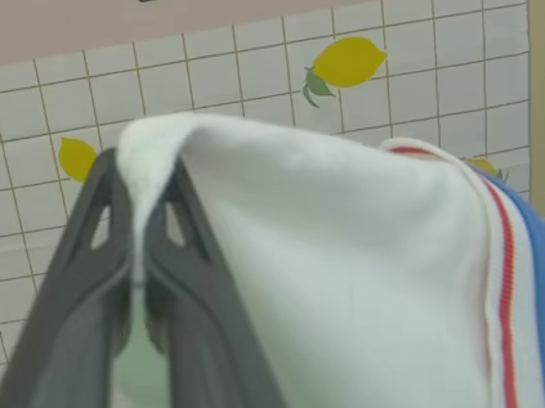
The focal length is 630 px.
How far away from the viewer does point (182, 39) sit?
0.597 m

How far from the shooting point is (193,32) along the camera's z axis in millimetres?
598

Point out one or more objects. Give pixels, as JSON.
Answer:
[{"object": "white sleeve", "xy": [345, 300]}]

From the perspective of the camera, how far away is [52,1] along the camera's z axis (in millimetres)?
548

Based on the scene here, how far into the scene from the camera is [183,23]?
59.2 centimetres

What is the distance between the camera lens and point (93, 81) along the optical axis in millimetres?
588

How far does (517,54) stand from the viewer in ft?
2.285

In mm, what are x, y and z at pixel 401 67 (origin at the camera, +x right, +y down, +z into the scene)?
(126, -140, 668)

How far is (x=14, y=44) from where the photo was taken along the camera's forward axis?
21.76 inches

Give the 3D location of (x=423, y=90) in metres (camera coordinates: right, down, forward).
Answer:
(0.149, -0.118, 0.683)

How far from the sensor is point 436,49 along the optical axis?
0.671 metres
